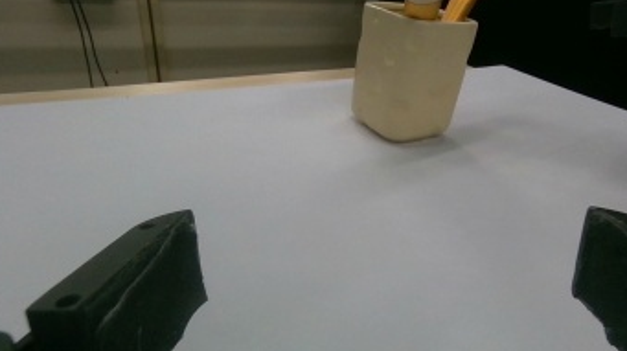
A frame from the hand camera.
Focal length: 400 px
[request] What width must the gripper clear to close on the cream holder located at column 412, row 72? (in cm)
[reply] It measures about 10 centimetres.
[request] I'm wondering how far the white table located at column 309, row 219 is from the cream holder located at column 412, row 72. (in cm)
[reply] approx 16 centimetres
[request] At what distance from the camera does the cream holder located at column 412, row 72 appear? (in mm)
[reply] Around 330 millimetres.
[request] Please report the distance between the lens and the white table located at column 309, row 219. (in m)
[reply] It's roughly 0.26 metres from the lens.
